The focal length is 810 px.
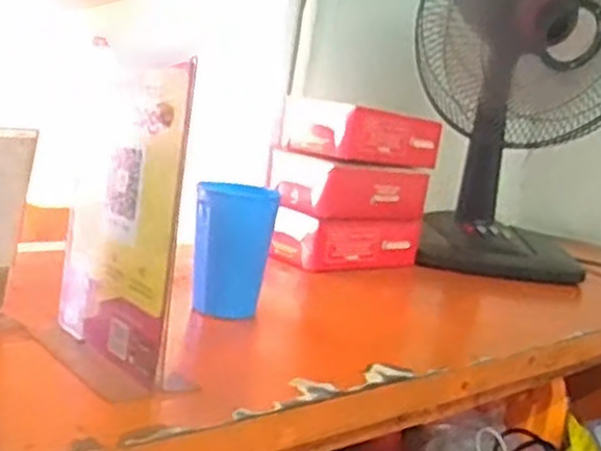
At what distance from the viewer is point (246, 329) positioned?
71.3cm

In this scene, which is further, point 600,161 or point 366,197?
point 600,161

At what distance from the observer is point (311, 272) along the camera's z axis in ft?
3.02

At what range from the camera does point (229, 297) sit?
697 mm

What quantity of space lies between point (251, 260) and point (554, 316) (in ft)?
1.75

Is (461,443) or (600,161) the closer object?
(461,443)

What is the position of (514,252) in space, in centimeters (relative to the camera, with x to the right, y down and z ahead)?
(29.1, 3.7, 110.5)

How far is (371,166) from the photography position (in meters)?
0.92

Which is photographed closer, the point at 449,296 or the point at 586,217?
the point at 449,296

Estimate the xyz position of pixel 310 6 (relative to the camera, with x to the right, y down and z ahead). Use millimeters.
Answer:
(14, -282, 1041)

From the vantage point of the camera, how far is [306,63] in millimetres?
1052

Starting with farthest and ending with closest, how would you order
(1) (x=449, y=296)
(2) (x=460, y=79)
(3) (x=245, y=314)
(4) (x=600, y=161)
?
(4) (x=600, y=161), (1) (x=449, y=296), (2) (x=460, y=79), (3) (x=245, y=314)

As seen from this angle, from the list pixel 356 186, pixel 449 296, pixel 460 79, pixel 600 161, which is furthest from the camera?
pixel 600 161

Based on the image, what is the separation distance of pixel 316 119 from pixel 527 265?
1.244 feet

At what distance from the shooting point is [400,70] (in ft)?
3.80

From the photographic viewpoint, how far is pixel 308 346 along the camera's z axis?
923 millimetres

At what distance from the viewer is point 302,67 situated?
1.05 meters

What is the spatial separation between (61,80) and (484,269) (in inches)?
70.97

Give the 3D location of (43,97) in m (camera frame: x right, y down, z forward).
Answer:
(-0.815, -0.406, 2.560)

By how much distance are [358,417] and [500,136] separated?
0.67 m

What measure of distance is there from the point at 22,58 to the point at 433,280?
1803mm

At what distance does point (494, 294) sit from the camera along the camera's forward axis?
112.2cm

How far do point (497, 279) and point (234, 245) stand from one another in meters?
0.55
